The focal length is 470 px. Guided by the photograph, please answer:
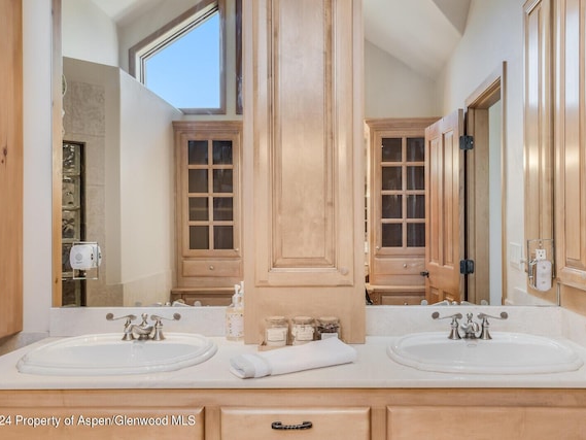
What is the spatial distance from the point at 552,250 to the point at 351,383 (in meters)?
0.98

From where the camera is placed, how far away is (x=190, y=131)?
1.89 metres

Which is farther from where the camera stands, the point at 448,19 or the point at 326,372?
the point at 448,19

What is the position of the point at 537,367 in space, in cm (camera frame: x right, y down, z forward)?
(74, 45, 140)

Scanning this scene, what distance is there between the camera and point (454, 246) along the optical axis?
1.86 metres

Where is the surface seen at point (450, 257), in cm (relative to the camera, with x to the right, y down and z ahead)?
(63, 15, 186)

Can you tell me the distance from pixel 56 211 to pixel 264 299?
2.92 ft

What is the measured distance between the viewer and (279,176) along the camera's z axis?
177cm

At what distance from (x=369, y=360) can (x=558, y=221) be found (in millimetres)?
886

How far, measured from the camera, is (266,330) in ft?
5.52

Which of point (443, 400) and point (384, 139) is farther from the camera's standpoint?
point (384, 139)

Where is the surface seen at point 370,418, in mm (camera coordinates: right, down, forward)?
(230, 592, 1383)

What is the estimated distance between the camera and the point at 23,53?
1.85 meters

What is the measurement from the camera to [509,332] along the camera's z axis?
1.80m

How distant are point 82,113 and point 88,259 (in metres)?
0.58

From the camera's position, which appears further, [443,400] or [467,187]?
[467,187]

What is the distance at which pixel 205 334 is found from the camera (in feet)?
6.10

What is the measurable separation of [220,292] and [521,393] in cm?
112

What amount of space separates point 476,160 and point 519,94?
12.2 inches

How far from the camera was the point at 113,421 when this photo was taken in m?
1.38

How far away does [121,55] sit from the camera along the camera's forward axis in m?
1.90
